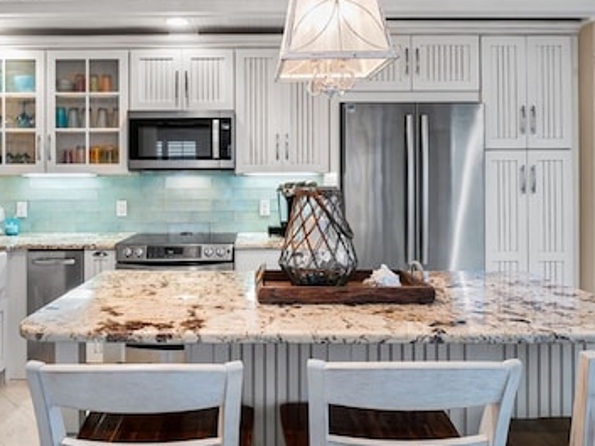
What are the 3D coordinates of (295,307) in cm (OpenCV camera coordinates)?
(-1, 25, 164)

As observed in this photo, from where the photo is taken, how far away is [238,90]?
3.82m

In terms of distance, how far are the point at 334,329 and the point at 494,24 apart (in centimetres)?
318

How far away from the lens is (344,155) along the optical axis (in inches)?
149

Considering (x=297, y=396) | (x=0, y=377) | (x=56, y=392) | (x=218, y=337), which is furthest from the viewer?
(x=0, y=377)

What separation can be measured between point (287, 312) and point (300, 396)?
1.05 ft

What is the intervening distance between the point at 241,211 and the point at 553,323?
9.58ft

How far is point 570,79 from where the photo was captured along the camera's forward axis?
12.8 ft

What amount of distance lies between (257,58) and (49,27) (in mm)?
1555

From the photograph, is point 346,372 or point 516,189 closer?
point 346,372

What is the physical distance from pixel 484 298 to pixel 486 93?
2.45 metres

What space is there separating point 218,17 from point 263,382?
2.57 m

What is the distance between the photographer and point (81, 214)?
13.5ft

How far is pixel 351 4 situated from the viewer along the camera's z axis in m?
1.58

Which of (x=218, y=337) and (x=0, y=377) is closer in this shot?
(x=218, y=337)

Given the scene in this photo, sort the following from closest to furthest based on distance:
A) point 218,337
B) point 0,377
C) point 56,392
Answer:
point 56,392 → point 218,337 → point 0,377

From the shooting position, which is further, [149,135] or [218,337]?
[149,135]

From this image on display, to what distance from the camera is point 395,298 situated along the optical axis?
1.73 meters

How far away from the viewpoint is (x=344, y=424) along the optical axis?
4.98ft

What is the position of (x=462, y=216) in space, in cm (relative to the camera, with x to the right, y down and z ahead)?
(113, -6, 383)

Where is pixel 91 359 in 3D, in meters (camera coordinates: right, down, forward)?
(-1.41, 0.92, 3.58)

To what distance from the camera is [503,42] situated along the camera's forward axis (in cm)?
385

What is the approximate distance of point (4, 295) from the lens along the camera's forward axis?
342 cm
